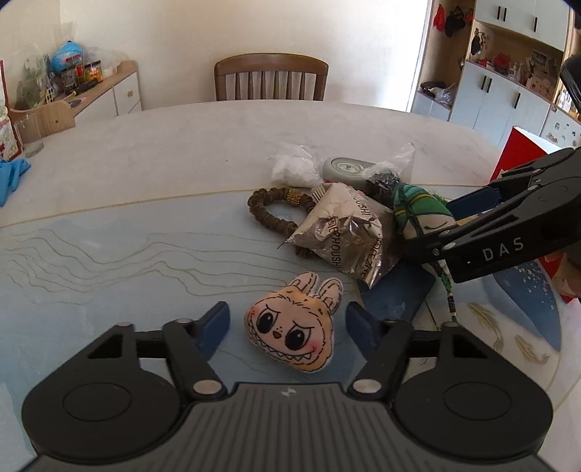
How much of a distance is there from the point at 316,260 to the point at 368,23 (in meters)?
1.219

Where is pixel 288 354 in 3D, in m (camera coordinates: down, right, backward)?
(0.056, 0.000, -0.128)

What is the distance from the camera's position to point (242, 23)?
795 mm

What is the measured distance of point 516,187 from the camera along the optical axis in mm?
143

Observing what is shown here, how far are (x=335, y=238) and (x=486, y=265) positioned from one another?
96 millimetres

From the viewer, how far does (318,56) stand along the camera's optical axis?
96.0 cm

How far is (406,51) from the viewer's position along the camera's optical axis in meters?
0.974

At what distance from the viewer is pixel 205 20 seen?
748 mm

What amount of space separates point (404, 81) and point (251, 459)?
147.8 centimetres

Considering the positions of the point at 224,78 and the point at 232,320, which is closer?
the point at 232,320

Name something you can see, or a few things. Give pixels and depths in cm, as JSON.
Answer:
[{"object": "foil bag", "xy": [345, 236], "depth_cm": 17.3}]

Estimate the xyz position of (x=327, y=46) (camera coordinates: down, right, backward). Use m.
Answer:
(-0.837, 0.168, -0.931)

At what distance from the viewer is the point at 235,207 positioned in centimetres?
24.0

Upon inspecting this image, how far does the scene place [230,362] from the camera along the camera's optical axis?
143 mm

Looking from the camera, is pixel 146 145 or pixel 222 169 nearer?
pixel 222 169

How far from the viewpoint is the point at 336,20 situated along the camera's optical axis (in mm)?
844

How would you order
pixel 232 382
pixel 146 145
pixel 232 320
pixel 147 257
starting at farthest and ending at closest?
pixel 146 145 > pixel 147 257 > pixel 232 320 > pixel 232 382

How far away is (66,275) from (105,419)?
193 millimetres
